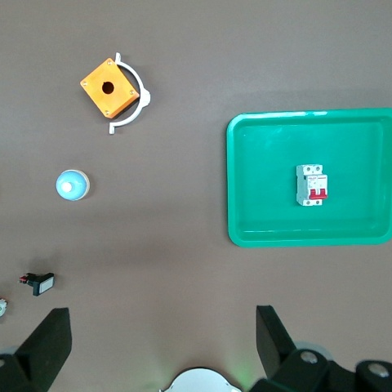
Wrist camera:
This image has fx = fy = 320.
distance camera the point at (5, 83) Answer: Roughly 61.6cm.
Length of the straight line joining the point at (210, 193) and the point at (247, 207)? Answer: I get 8.1cm.
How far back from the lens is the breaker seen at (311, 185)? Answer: 58.4cm from the camera.
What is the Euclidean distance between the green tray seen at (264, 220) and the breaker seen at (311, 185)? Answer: Roughly 12.5cm.
